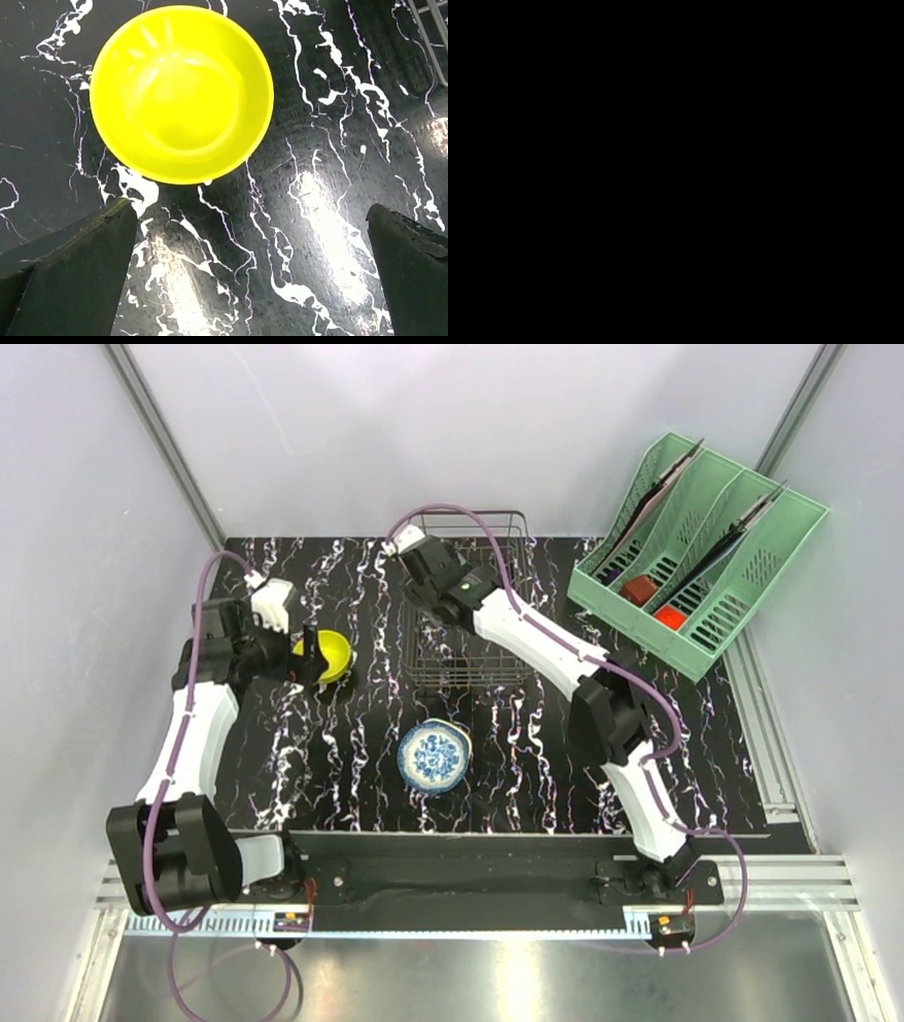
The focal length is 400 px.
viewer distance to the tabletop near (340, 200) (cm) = 30.3
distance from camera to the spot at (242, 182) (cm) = 30.3
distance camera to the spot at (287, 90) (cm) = 30.7
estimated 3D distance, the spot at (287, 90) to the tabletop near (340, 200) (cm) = 9.5
